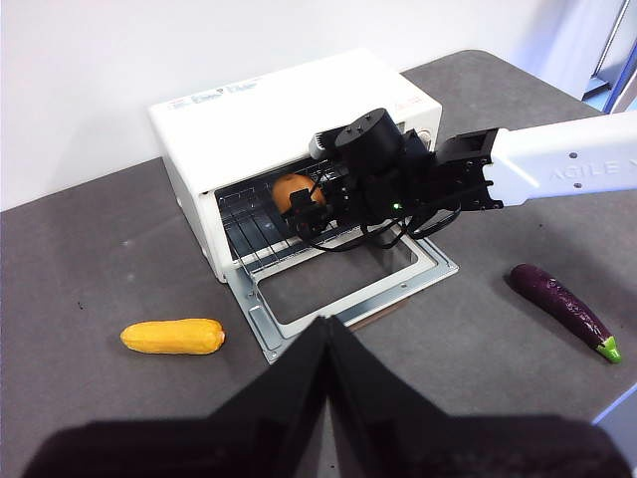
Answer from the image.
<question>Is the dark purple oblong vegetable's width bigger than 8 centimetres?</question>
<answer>No.</answer>
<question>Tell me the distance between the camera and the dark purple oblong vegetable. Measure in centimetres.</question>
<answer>62.4 centimetres.</answer>
